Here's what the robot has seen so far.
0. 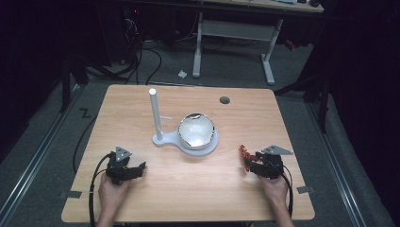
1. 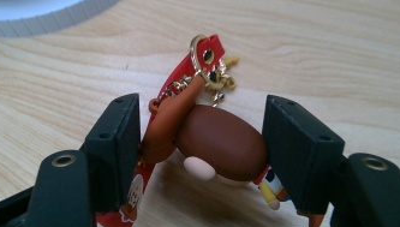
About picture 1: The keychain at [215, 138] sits 91 millimeters from the camera.
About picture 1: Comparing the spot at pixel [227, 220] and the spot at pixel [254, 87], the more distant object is the spot at pixel [254, 87].
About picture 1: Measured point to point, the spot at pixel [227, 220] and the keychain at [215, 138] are 46 millimeters apart.
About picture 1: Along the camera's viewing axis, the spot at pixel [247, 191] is 123 millimeters out.
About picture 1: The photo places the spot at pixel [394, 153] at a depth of 133 millimeters.
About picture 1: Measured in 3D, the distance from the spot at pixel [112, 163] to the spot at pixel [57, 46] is 139 millimeters.
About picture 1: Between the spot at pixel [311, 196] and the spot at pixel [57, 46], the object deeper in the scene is the spot at pixel [57, 46].
